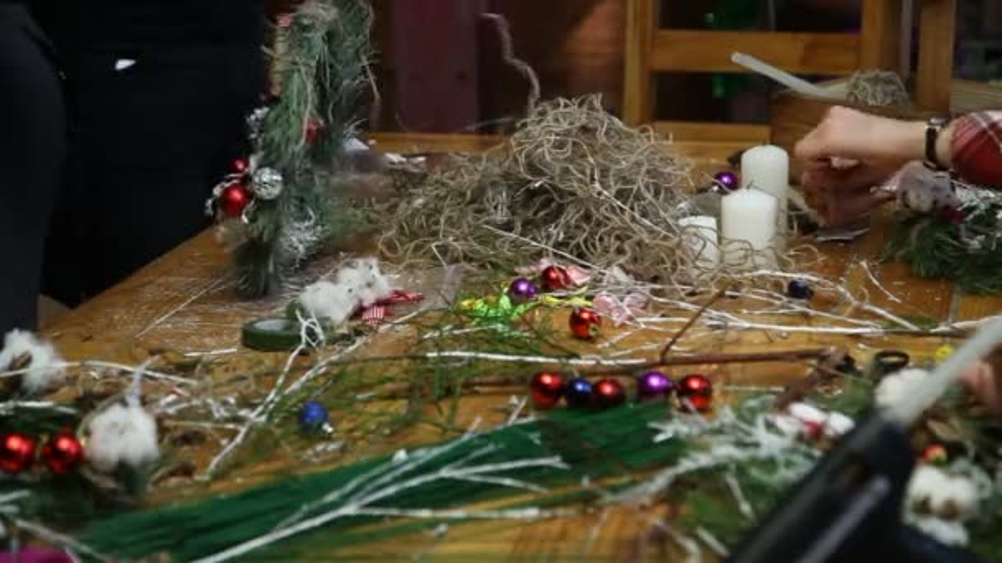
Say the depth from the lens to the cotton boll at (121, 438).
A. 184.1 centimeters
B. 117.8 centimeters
A. 184.1 centimeters
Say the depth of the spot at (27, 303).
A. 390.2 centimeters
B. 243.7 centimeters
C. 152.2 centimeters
B. 243.7 centimeters
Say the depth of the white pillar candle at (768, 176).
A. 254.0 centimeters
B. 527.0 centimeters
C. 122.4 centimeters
A. 254.0 centimeters
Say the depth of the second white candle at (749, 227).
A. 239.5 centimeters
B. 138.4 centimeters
A. 239.5 centimeters
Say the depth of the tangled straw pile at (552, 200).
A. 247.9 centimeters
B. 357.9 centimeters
A. 247.9 centimeters
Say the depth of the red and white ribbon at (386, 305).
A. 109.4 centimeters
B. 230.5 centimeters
B. 230.5 centimeters
